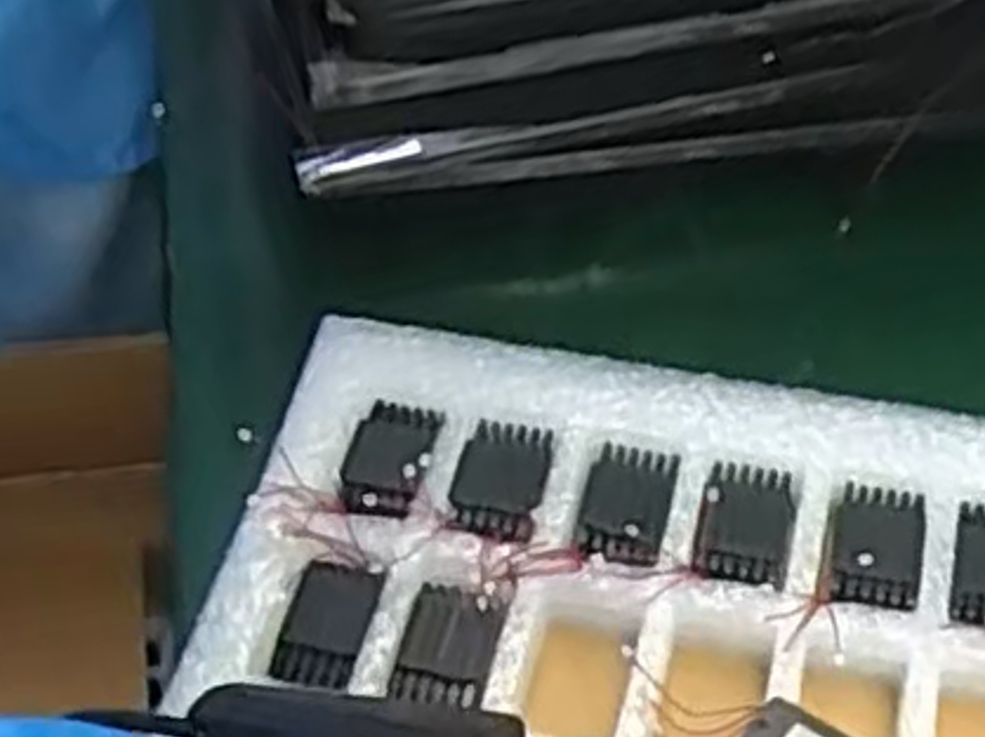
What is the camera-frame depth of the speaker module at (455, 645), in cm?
38.5
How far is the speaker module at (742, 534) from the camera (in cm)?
40.6
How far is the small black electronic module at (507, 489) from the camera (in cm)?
41.6
